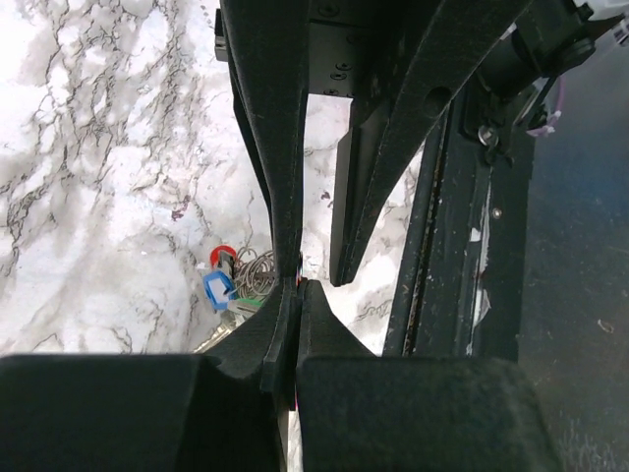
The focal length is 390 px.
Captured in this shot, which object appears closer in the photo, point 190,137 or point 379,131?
point 379,131

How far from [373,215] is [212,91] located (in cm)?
27.7

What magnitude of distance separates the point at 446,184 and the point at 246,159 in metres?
0.225

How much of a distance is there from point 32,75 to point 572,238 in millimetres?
587

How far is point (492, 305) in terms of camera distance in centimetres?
40.4

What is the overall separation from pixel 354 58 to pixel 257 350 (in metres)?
0.105

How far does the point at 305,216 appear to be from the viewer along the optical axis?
353 millimetres

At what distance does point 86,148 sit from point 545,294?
48.2 cm

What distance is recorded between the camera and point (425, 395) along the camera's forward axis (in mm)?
32

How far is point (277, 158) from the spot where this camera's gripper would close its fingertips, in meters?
0.055

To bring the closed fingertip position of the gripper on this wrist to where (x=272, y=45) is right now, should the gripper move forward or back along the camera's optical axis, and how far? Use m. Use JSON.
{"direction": "back", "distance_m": 0.058}

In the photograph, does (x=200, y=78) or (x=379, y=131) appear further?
(x=200, y=78)

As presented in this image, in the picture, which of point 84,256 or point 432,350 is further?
point 432,350

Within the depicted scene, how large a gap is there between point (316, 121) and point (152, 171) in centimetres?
16.4

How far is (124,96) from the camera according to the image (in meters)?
0.320

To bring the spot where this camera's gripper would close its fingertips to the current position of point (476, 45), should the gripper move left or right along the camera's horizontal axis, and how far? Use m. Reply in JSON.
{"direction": "right", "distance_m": 0.045}

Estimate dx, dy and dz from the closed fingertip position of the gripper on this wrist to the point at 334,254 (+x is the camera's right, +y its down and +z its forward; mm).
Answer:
(14, -13, 10)

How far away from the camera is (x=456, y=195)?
0.431 meters

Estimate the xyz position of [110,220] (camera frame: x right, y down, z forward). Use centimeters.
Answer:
(-15.8, -1.5, 29.2)

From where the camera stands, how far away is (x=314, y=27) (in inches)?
4.69

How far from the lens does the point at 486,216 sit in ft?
1.424

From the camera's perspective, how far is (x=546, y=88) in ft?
1.470

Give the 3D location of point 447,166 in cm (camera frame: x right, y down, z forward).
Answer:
(14.8, -8.4, 43.7)

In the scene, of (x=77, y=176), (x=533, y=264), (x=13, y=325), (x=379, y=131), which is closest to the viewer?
(x=379, y=131)

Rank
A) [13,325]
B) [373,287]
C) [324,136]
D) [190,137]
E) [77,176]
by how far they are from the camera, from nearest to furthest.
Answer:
1. [13,325]
2. [77,176]
3. [190,137]
4. [373,287]
5. [324,136]

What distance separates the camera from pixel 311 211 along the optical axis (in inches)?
14.06

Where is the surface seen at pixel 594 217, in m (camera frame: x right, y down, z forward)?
(0.367, -0.031, 0.506)
